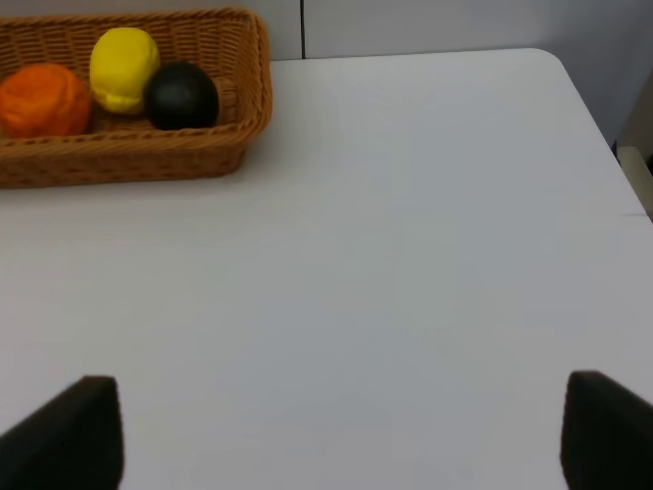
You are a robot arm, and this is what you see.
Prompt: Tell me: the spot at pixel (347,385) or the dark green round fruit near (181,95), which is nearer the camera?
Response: The spot at pixel (347,385) is nearer the lens.

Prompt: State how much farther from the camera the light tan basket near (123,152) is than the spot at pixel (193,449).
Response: Roughly 9.7 cm farther from the camera.

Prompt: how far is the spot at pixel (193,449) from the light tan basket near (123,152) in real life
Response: Roughly 22.9 cm in a straight line.

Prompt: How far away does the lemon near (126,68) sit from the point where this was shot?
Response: 52.9 cm, roughly.

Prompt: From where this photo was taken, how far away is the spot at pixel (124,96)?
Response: The spot at pixel (124,96) sits about 53.6 cm away.

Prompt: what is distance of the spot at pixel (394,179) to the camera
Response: 53.2 cm.

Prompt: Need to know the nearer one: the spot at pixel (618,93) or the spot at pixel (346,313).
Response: The spot at pixel (346,313) is closest.

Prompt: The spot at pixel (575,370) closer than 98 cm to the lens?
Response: Yes.

